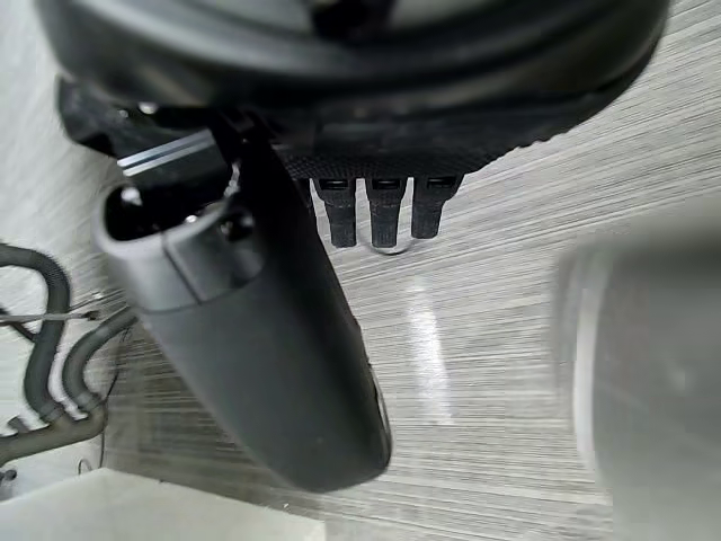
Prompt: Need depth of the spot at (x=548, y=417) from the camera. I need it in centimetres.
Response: Somewhere near 55.1 centimetres.

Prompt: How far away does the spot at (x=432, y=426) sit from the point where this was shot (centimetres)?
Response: 65.4 centimetres.

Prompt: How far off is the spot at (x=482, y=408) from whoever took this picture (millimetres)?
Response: Looks like 606 millimetres.

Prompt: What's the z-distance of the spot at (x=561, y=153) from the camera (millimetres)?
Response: The depth is 546 millimetres.

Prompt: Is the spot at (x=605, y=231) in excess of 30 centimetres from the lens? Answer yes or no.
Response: yes

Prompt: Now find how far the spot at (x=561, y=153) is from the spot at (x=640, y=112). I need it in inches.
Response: It comes to 4.3 inches.

